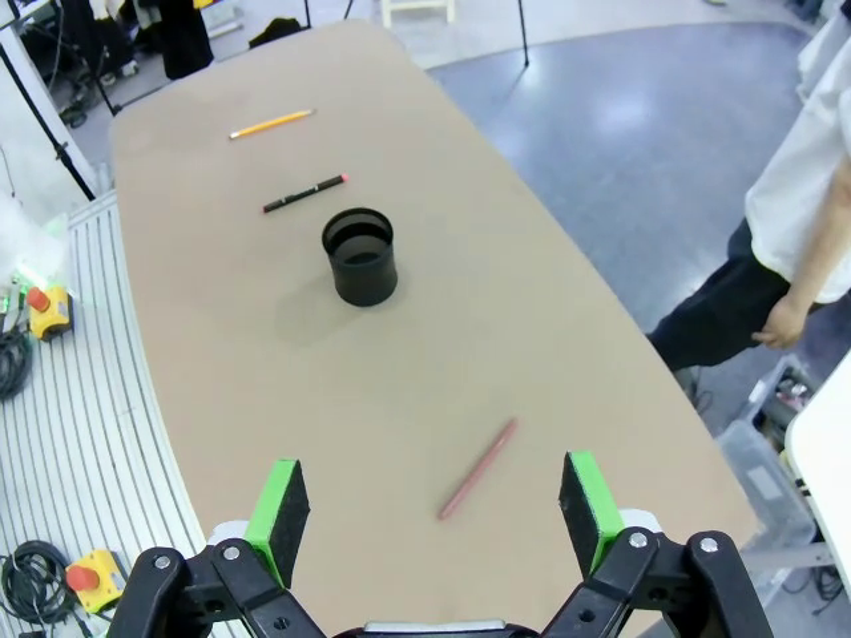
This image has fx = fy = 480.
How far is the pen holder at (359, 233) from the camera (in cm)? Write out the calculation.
Physical size ≈ 12.2 cm
Edge pixels: (349, 209), (377, 303)
Apparent size = √((377 − 349)² + (303 − 209)²) = 98 px
Distance = focal length × physical size ÷ apparent size = 480 × 12.2 ÷ 98 = 59.8 cm
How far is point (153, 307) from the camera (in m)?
0.609
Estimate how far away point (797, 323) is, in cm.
69.1
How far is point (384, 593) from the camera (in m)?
0.466
